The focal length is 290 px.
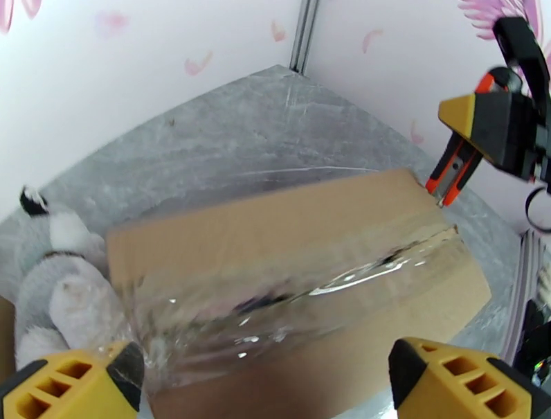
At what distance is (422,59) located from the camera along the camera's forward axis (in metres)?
0.50

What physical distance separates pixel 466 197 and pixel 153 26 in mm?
636

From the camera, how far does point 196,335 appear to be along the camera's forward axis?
13.0cm

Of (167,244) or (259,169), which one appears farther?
(259,169)

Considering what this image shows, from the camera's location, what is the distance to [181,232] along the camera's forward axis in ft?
0.54

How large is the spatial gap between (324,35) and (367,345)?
0.69m

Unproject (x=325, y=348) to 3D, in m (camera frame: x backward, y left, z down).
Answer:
(-0.135, -0.026, 0.071)

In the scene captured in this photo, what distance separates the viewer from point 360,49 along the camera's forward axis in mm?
581

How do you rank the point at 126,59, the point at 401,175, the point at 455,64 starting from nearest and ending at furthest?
the point at 401,175, the point at 126,59, the point at 455,64

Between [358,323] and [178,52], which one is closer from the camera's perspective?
[358,323]

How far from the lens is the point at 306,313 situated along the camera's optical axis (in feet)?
0.48

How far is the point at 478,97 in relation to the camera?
0.533 ft

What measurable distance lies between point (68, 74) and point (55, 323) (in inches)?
12.88

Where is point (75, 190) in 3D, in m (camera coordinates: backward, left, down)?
(-0.355, 0.296, -0.030)

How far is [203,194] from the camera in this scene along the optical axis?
386 millimetres

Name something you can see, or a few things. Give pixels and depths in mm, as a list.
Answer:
- orange-red box cutter (451, 171): 213 mm
- grey-white plush dog (53, 302): 161 mm

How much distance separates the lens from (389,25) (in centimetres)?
50.0

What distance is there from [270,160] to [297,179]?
0.177ft
